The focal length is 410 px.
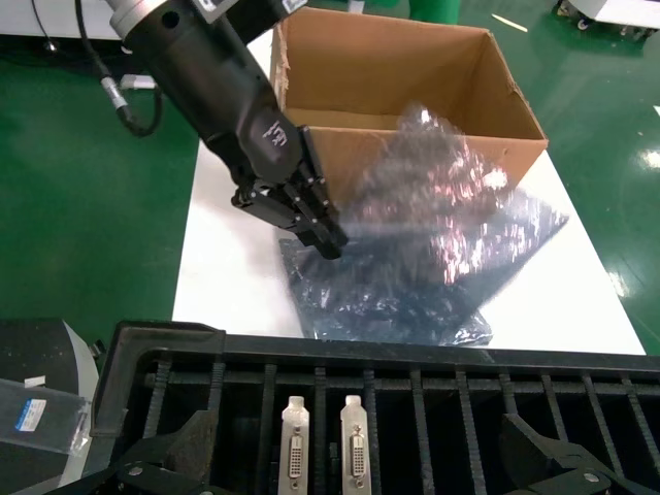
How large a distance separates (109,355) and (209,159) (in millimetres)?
373

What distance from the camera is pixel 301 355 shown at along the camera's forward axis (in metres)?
0.312

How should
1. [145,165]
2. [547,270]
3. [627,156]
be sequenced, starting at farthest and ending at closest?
[627,156] > [145,165] > [547,270]

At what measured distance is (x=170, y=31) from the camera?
0.247 meters

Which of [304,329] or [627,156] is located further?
[627,156]

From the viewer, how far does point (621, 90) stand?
2345 millimetres

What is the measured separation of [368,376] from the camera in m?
0.320

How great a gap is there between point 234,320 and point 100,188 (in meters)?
1.171

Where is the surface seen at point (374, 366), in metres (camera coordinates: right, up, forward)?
(0.034, -0.093, 0.321)

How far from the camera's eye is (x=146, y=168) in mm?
1445

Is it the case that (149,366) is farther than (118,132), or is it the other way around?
(118,132)

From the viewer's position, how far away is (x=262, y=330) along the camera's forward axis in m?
0.461

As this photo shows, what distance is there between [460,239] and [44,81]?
1.861 meters

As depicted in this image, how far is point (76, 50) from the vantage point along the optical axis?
1712 millimetres

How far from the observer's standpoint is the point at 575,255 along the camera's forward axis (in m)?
0.595

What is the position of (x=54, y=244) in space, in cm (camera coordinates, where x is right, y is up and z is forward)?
(-85.5, 1.6, 123.1)

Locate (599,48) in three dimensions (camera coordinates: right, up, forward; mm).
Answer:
(1724, 1297, 2574)

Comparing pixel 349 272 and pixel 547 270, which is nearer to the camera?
pixel 349 272

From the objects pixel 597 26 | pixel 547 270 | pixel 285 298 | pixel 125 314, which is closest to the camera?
pixel 285 298

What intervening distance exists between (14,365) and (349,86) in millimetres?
845

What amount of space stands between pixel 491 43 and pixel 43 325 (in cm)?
100.4

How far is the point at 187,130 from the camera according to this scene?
157.7 centimetres

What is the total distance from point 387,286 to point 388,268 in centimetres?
2.0
